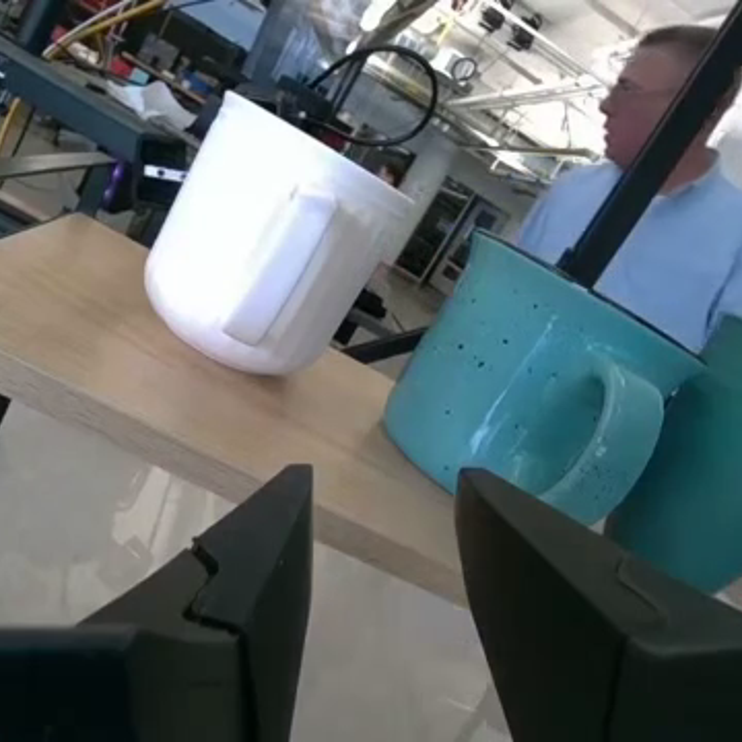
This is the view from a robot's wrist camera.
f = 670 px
> To aim at the white mug @ (x=271, y=235), where should the TCP go, across and up or down (centimeters)? Reply in plain English.
Approximately 3.0 cm left and 2.2 cm up.
> Left or right of the claw is the teal mug @ (x=549, y=382)? Reply in plain English.
Right, that's it.
> Along the approach axis, how far is the white mug @ (x=271, y=235) ahead of the jaws (centimeters)? Reply in plain English.
It's 13.8 cm.
> Distance from the jaw tips to the teal mug @ (x=549, y=382) along the approach axis (centimeters)? Reply in plain English.
About 13.7 cm, forward only.
